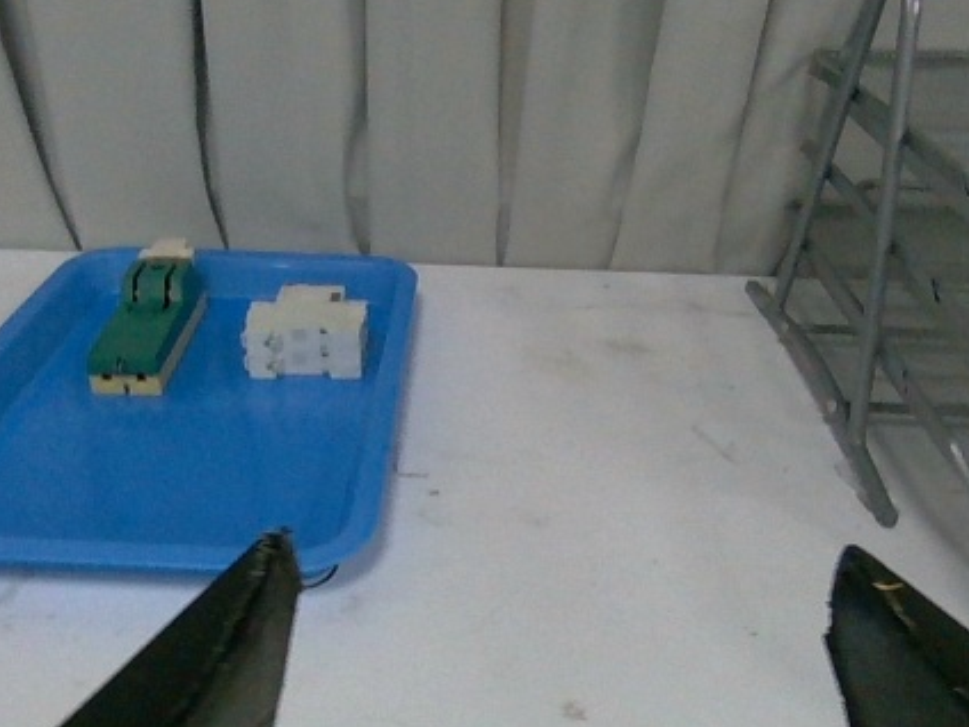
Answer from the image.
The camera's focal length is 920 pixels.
> In 3D, how far are the fingertips from the rack at (961,332)?
41.6 cm
